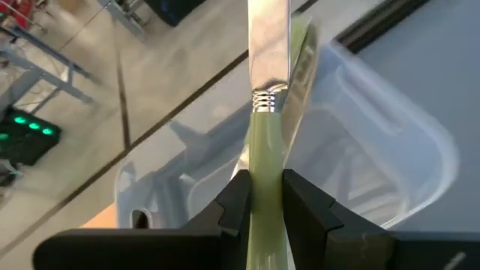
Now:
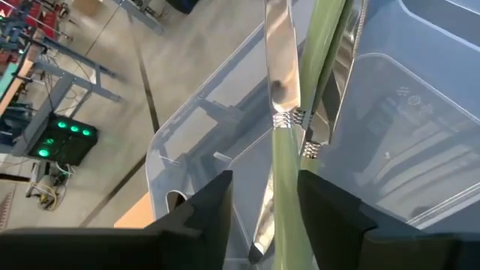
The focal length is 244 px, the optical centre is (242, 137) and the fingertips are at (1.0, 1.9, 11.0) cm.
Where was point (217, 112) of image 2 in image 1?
[187, 136]
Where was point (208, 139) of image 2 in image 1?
[176, 160]
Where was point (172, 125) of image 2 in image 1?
[145, 144]
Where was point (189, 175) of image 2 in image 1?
[154, 193]
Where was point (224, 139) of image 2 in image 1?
[192, 163]
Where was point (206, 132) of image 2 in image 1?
[175, 154]
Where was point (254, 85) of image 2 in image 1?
[227, 115]
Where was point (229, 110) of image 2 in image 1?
[200, 137]
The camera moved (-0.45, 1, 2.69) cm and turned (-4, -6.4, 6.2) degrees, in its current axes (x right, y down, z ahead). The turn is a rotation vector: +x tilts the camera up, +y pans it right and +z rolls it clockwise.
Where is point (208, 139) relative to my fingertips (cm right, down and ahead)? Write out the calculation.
In image 1: (176, 160)
Lens distortion: small
With the camera's turn undone = (176, 160) rotated by (4, 6.4, -6.2) degrees = (207, 148)
Shift in y = 148 - 139 = 9 px, too small to triangulate
Depth by eye ~ 21.9 cm
Right of the camera = (x - centre x) * depth / focal length = (208 - 242) * 21.9 / 244 = -3.1 cm
Down from the camera = (y - centre y) * depth / focal length = (139 - 137) * 21.9 / 244 = 0.2 cm
Offset = (right, down, depth) - fingertips = (-3.1, 0.2, 21.9) - (1.0, 1.9, 11.0) = (-4.1, -1.7, 10.9) cm
If I closed now, would that point be between the fingertips? no
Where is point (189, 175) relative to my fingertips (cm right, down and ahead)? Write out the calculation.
In image 1: (154, 193)
Lens distortion: small
With the camera's turn undone = (154, 193) rotated by (4, 6.4, -6.2) degrees = (190, 181)
Shift in y = 181 - 175 = 6 px, too small to triangulate
Depth by eye ~ 22.2 cm
Right of the camera = (x - centre x) * depth / focal length = (189 - 242) * 22.2 / 244 = -4.8 cm
Down from the camera = (y - centre y) * depth / focal length = (175 - 137) * 22.2 / 244 = 3.5 cm
Offset = (right, down, depth) - fingertips = (-4.8, 3.5, 22.2) - (1.0, 1.9, 11.0) = (-5.8, 1.6, 11.2) cm
If I closed now, would that point be between the fingertips? no
